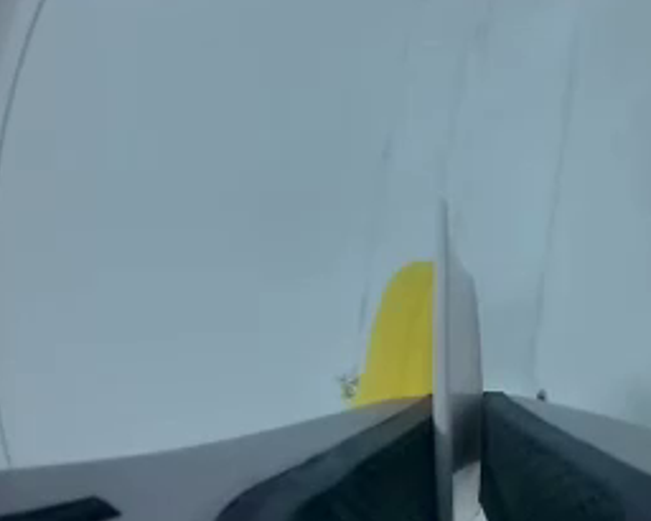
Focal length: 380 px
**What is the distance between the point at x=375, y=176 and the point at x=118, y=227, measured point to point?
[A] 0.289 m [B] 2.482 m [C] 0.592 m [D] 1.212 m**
[C] 0.592 m

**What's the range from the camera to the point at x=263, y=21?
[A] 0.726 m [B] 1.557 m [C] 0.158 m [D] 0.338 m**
[A] 0.726 m

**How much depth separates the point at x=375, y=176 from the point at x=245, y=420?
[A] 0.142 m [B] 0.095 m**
[A] 0.142 m

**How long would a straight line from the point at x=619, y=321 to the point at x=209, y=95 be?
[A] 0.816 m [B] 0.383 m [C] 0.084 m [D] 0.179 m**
[A] 0.816 m

